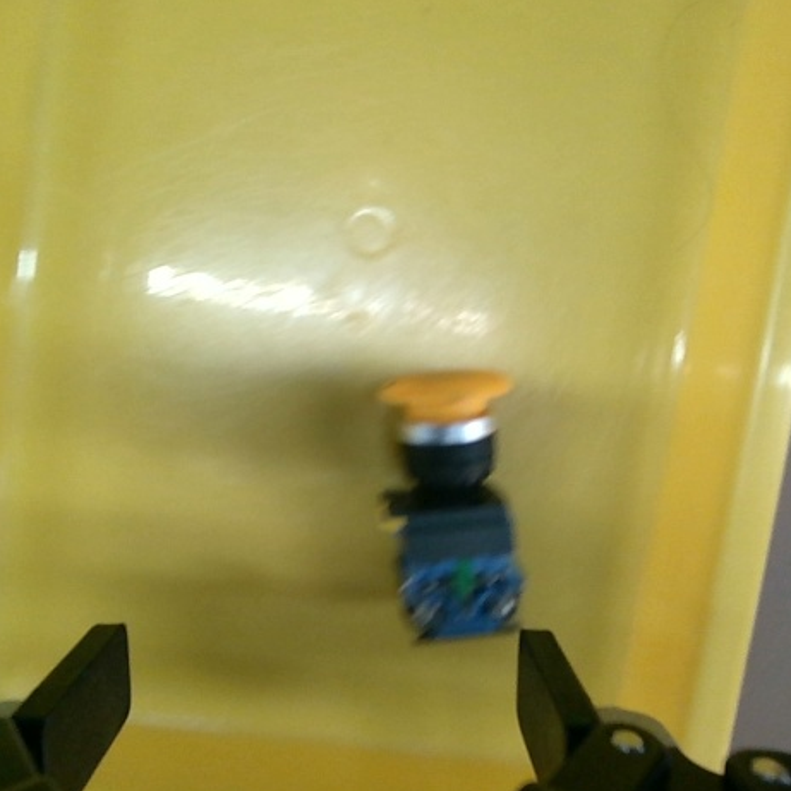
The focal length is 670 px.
Should you shift left or right to be lined up with the yellow tray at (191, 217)? From the hand's current position, the yellow tray is to the left.
In the approach direction, what's the distance between the fingertips and the yellow tray? The approach-axis offset between the TCP and the yellow tray is 5.9 cm.
The yellow tray relative to the end effector axis, up/down, as seen from the wrist camera? To bring the jaws onto the yellow tray vertically in the wrist view, the gripper should travel 11.3 cm up.
